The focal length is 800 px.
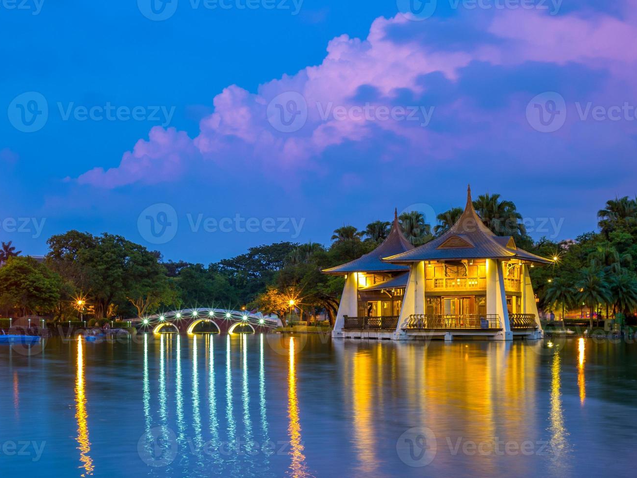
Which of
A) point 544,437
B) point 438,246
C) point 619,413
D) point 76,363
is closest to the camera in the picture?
point 544,437

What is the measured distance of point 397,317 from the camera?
59452 millimetres

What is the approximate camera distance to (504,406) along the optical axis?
55.8 feet

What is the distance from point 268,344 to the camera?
5420 centimetres

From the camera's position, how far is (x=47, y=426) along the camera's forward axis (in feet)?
47.8

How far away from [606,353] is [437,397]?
23153mm

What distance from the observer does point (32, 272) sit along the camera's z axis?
68.9 meters

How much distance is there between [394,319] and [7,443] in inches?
1893

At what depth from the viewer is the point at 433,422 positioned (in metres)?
14.8

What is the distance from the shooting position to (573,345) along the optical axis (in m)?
47.4

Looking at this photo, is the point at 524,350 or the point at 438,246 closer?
the point at 524,350

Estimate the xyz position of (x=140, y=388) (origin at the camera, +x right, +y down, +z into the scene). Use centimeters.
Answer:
(-473, 398, 2123)

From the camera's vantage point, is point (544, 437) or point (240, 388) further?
point (240, 388)

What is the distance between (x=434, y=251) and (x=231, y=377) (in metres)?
32.4

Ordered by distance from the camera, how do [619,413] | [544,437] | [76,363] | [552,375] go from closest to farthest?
[544,437] → [619,413] → [552,375] → [76,363]

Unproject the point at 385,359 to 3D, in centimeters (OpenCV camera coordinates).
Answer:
(285, 513, 3405)

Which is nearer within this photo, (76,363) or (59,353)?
(76,363)

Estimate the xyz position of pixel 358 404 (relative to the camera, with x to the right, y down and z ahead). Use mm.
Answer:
(891, 3643, 17576)

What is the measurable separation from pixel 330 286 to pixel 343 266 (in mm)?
12265

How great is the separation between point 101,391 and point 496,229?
56375 mm

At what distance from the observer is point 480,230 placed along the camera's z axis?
5700 centimetres

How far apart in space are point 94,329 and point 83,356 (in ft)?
121

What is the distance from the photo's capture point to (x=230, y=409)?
55.3 ft
